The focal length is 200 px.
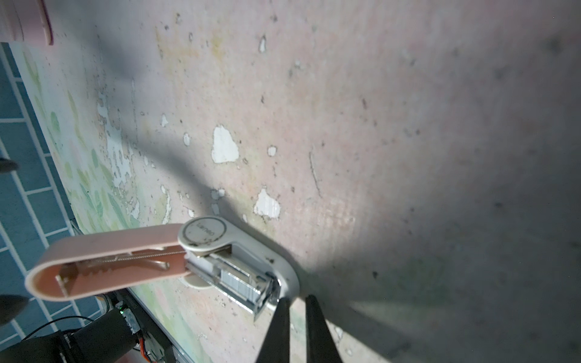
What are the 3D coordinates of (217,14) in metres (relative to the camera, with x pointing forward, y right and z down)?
(0.082, -0.031, -0.065)

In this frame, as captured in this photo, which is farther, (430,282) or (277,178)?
(277,178)

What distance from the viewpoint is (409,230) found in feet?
0.21

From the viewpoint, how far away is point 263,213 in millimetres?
99

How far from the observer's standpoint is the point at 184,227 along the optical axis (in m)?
0.10

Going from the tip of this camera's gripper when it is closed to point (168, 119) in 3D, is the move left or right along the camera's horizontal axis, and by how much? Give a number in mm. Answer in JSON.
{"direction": "left", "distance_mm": 75}

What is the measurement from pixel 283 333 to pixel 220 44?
0.353 ft

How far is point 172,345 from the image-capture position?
0.26 metres

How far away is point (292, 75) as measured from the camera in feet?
0.23

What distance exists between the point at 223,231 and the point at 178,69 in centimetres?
8.1

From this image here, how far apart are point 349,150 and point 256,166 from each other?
4.3cm

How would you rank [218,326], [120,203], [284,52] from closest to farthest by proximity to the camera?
1. [284,52]
2. [218,326]
3. [120,203]

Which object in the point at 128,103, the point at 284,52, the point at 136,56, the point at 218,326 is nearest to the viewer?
the point at 284,52

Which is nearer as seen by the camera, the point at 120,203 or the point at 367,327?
the point at 367,327

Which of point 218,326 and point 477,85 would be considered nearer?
point 477,85

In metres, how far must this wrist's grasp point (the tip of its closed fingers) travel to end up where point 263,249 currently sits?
0.03

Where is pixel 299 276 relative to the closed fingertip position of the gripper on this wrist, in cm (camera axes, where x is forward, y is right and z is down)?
(0.3, 0.3, -1.2)

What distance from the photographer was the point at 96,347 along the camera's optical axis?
25.7 cm

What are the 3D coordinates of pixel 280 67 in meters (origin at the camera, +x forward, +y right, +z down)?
(0.073, -0.005, -0.041)

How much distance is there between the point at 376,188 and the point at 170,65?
11.6 cm

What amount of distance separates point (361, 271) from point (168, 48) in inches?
5.29

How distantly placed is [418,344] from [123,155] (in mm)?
234

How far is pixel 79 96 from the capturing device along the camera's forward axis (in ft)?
0.65

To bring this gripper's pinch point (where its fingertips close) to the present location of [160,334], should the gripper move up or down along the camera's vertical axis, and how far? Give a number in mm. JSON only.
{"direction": "down", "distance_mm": 128}

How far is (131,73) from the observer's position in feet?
0.43

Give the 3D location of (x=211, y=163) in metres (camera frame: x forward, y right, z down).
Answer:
(0.110, -0.045, -0.013)

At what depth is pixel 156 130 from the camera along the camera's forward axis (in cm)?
13.3
